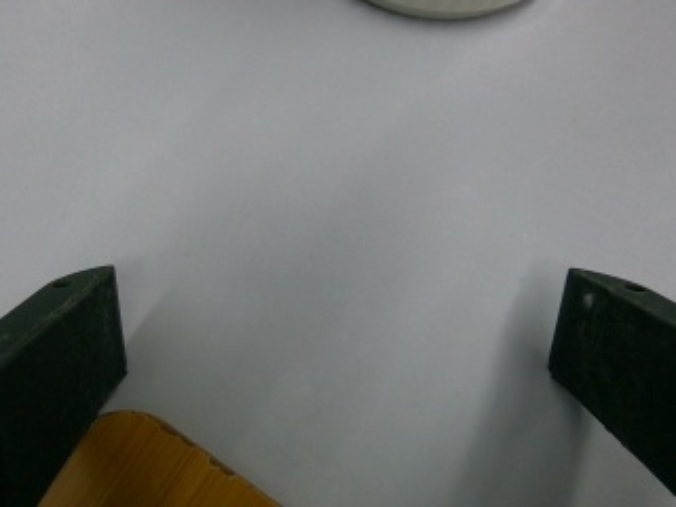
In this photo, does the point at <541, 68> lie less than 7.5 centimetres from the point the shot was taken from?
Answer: no
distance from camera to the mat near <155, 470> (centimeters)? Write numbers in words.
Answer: eight centimetres
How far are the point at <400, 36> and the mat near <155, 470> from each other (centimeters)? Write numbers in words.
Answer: thirteen centimetres
